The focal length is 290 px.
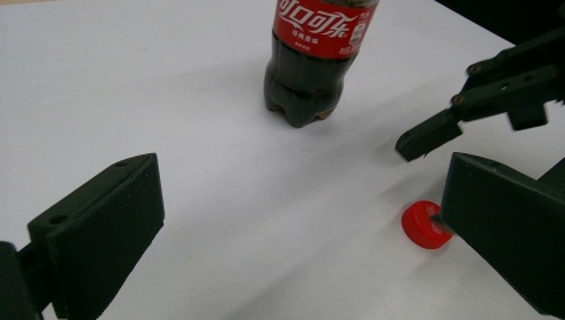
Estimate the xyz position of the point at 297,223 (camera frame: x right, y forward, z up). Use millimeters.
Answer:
(10, 177, -39)

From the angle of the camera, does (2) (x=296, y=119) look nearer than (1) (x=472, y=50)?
Yes

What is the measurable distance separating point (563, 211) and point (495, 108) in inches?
5.31

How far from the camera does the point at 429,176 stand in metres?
0.223

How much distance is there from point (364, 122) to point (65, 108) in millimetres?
227

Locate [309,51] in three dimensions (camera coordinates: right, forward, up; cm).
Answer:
(1.8, 17.8, 6.7)

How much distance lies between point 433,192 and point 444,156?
0.046 m

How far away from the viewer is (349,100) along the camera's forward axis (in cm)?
26.4

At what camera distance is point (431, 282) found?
0.168 metres

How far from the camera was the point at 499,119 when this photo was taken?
0.967 feet

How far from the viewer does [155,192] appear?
0.278 feet

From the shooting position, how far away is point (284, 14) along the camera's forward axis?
0.172m

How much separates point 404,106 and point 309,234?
0.565 ft

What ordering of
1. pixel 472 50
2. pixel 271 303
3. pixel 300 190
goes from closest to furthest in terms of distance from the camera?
pixel 271 303, pixel 300 190, pixel 472 50

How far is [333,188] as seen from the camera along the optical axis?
199 mm

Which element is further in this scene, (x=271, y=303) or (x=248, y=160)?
(x=248, y=160)

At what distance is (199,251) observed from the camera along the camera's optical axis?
0.155m

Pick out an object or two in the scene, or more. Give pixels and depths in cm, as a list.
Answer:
- bottle (313, 60): 18.2 cm
- cap (423, 224): 17.9 cm
